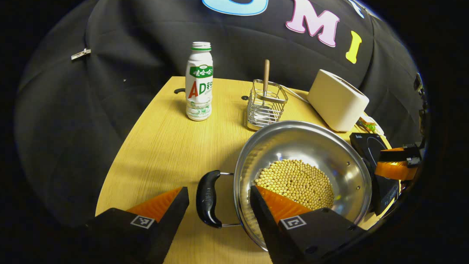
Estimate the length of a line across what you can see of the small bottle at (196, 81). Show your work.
Actual size ≈ 5.2 cm
Opposite edges: (185, 81), (212, 81)
Size in the image = 212 − 185 = 27 px
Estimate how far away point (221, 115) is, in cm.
35.8
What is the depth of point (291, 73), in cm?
64.5
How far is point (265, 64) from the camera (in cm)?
32.5
